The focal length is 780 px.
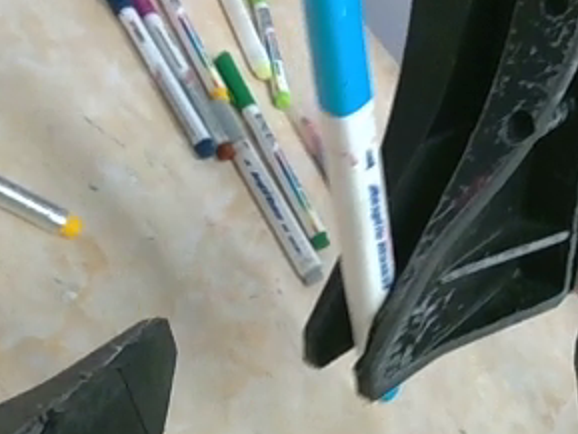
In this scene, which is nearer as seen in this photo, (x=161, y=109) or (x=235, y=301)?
(x=235, y=301)

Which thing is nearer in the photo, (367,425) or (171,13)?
(367,425)

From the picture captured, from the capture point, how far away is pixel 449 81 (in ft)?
0.707

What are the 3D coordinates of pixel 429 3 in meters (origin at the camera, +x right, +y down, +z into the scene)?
(0.040, -0.061, 0.221)

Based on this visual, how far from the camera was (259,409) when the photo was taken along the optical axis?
14.17 inches

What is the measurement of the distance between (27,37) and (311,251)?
181 millimetres

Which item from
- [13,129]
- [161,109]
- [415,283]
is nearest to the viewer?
[415,283]

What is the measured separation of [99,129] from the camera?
40.0 cm

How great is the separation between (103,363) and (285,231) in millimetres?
319

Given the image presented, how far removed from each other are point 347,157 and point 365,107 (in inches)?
0.48

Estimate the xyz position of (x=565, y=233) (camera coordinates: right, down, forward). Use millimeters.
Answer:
(81, 5, 222)

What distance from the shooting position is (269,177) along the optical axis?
0.454 m

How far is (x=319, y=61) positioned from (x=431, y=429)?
1.036 ft

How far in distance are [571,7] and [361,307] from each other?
0.302 ft

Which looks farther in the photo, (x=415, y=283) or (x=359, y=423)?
(x=359, y=423)

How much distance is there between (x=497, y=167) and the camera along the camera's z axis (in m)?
0.199

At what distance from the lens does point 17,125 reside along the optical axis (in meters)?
0.366

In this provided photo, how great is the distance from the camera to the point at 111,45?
44.6cm

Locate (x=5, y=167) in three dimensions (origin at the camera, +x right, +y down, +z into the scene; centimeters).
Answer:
(-12.0, -2.1, 34.7)

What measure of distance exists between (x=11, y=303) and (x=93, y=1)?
21.4 cm

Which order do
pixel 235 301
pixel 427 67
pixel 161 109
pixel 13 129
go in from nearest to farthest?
pixel 427 67 → pixel 13 129 → pixel 235 301 → pixel 161 109

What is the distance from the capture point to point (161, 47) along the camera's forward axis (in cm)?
46.0

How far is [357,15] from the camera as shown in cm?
16.3
